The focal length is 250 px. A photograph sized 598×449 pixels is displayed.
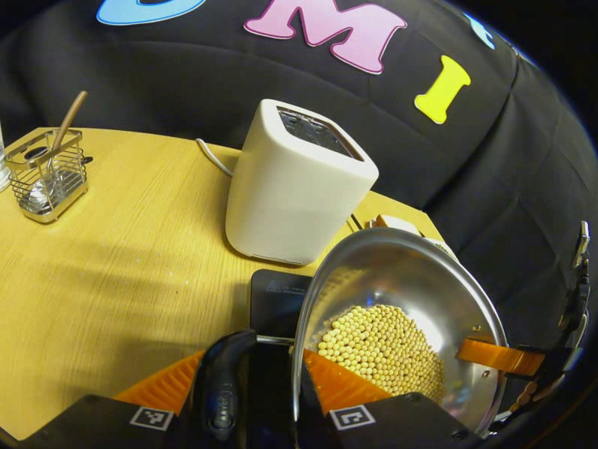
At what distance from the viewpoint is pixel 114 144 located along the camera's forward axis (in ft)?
1.168

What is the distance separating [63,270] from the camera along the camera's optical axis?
153 mm

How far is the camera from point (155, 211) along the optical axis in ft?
0.898

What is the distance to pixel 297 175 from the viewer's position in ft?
0.652

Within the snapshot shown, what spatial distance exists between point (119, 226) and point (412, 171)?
713mm

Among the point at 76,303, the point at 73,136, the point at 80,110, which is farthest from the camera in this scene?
the point at 80,110

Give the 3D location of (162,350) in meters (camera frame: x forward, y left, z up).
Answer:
(0.154, 0.112, -0.123)

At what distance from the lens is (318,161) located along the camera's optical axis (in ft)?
0.623

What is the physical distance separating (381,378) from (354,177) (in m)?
0.202

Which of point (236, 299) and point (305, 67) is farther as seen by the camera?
point (305, 67)

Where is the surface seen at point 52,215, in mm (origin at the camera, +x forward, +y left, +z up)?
(175, 291, 22)

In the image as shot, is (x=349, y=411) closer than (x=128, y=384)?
Yes

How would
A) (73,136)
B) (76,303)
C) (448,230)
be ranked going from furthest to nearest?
(448,230) → (73,136) → (76,303)

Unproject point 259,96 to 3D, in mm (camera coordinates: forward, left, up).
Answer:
(453, 70, 318)

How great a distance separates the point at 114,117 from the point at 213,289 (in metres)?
0.545

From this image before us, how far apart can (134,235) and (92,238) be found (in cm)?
5.4

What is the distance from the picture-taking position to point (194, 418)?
0.178 ft

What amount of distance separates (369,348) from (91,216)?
357mm

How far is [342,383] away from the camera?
88 millimetres

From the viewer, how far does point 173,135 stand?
0.479m

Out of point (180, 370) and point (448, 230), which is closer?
point (180, 370)

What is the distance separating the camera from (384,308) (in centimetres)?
22.7
